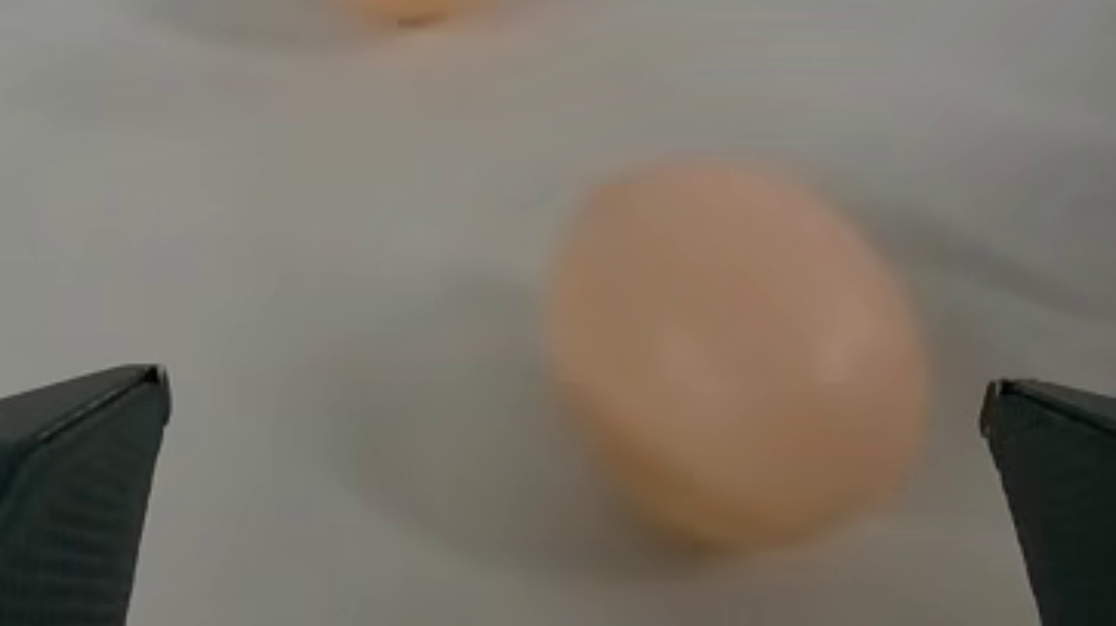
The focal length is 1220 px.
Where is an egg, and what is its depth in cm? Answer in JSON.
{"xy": [732, 340], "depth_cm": 12.8}
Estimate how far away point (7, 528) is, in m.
0.07
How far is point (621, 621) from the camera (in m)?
0.12
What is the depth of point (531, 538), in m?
0.13
